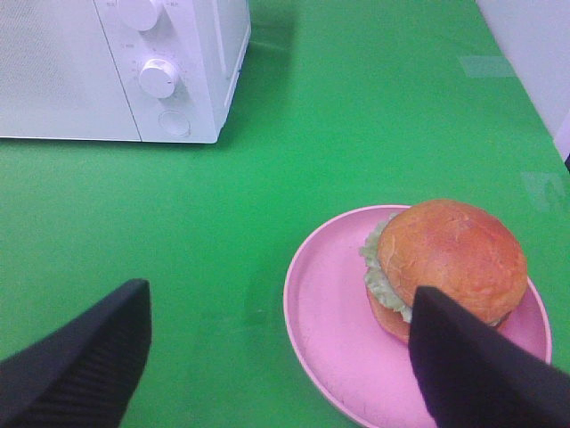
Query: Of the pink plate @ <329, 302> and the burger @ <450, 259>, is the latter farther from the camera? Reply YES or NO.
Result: NO
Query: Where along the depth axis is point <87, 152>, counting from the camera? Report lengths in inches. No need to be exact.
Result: In camera coordinates, point <87, 152> has a depth of 21 inches.
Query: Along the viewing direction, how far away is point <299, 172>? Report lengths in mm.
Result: The estimated depth of point <299, 172> from the camera is 503 millimetres.
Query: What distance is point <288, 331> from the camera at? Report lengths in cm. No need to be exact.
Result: The estimated depth of point <288, 331> from the camera is 35 centimetres.
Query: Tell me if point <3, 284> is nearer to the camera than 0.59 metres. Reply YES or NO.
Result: YES
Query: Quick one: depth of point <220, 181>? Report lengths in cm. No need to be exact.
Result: The camera sees point <220, 181> at a depth of 50 centimetres.
